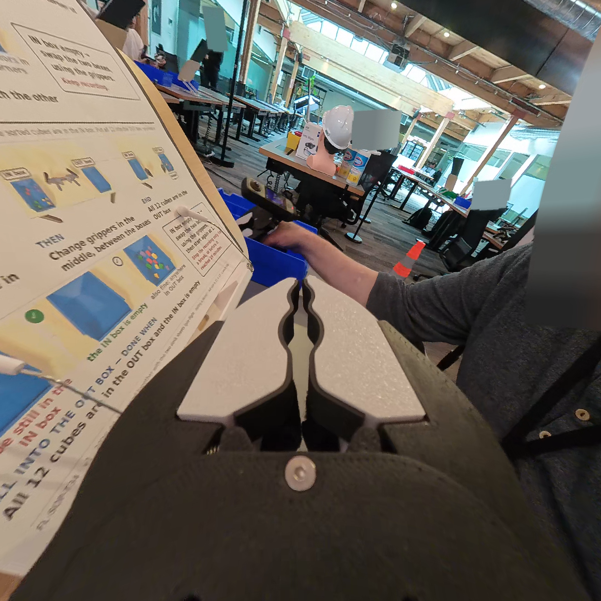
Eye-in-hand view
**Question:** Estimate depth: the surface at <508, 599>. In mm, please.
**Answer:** 36 mm

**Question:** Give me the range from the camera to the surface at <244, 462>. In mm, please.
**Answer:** 51 mm

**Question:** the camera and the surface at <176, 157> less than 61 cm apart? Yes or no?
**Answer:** yes

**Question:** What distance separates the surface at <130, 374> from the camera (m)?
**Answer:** 0.147 m

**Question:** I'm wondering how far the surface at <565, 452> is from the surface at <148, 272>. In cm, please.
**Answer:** 44.7 cm

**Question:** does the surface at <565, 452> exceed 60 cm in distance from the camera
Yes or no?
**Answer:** no

